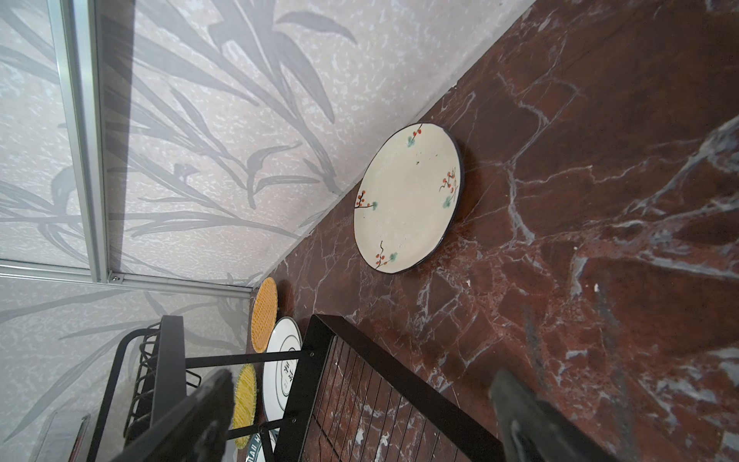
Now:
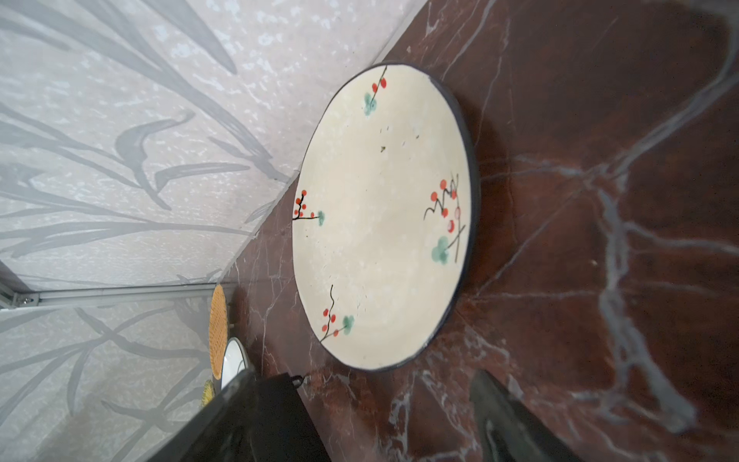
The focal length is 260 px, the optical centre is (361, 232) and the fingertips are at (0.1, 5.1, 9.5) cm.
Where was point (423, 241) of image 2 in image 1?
[439, 201]
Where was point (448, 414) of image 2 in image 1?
[450, 282]
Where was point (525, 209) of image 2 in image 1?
[483, 181]
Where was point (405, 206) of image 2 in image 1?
[429, 188]
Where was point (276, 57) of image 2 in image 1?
[358, 117]
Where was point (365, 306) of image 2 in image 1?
[404, 244]
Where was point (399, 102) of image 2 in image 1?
[427, 140]
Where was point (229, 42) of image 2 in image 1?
[336, 107]
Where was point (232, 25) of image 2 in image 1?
[341, 100]
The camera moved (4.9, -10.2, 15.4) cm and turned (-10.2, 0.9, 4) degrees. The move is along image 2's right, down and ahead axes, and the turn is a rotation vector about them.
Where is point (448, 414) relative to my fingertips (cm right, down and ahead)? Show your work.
Same point in image 1: (450, 282)
Lens distortion: small
With the camera's turn undone = (450, 282) rotated by (10.2, -0.9, -4) degrees = (446, 229)
Disparity in y = 229 - 414 = -185 px
Pixels from centre = 229 - 232 = -3 px
Depth = (focal length * move down - pixels from centre * move ahead) / disparity = (260 * (-10.2) - (-3) * 15.4) / (-185) = (-2652 - (-46.2)) / (-185) = -2605.8 / (-185) = 14.1 cm
Right of the camera: about 4.8 cm
Down from the camera: about 9.2 cm
From the fingertips = (right, down, depth) - fingertips = (4.8, 9.2, 14.1) - (0.1, 5.1, 9.5) = (4.7, 4.1, 4.6) cm
Between the fingers? no
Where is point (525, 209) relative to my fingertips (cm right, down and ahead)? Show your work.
Same point in image 1: (483, 181)
Lens distortion: small, but non-square pixels can throw off triangulation
Depth: about 12.0 cm
Right of the camera = (x - centre x) * depth / focal length = (525 - 361) * 12.0 / 260 = 7.6 cm
Down from the camera = (y - centre y) * depth / focal length = (209 - 232) * 12.0 / 260 = -1.1 cm
From the fingertips = (right, down, depth) - fingertips = (7.6, -1.1, 12.0) - (0.1, 5.1, 9.5) = (7.5, -6.2, 2.5) cm
Between the fingers? no
